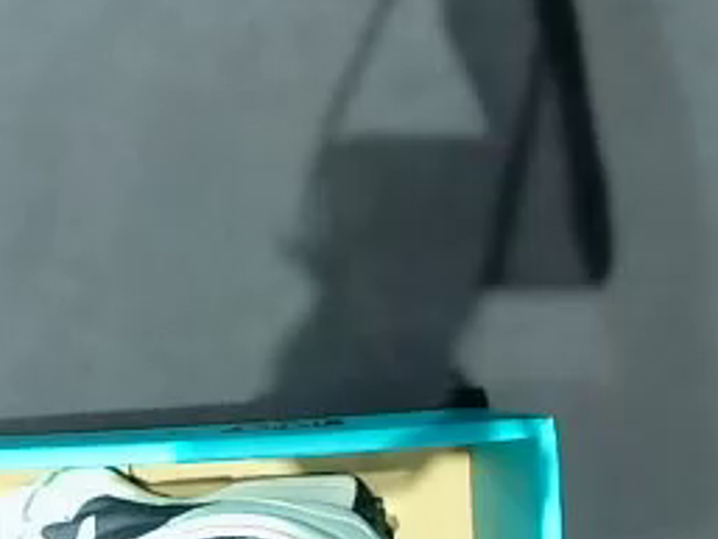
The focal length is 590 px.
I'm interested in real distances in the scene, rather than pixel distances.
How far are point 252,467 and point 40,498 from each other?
0.426ft

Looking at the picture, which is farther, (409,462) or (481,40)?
(481,40)

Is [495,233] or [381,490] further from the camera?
[495,233]

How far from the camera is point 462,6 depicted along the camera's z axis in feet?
1.32

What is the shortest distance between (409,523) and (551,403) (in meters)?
0.12

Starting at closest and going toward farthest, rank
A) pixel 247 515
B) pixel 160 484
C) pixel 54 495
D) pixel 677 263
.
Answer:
pixel 247 515
pixel 54 495
pixel 160 484
pixel 677 263

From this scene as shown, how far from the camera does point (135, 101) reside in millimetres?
385

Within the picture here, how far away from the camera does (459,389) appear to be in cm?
35.0

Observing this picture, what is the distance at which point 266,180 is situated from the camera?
1.228 ft

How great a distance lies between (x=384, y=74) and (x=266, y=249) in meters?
0.14

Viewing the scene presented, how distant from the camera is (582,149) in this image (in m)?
0.38

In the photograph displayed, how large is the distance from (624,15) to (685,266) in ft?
0.68

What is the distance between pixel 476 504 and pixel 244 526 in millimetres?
142

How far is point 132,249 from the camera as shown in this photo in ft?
1.20

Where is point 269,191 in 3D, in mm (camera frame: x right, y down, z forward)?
(-57, -51, 373)

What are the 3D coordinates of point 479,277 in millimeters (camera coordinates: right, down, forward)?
(74, 4, 364)

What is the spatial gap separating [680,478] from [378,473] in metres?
0.21

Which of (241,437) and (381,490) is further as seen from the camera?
(381,490)

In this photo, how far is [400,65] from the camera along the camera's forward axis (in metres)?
0.39

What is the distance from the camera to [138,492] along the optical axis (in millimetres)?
299

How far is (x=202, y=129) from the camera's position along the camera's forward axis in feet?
1.25

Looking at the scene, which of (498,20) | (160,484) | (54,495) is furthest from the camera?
(498,20)

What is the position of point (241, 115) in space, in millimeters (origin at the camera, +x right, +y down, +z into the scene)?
(-78, -104, 383)
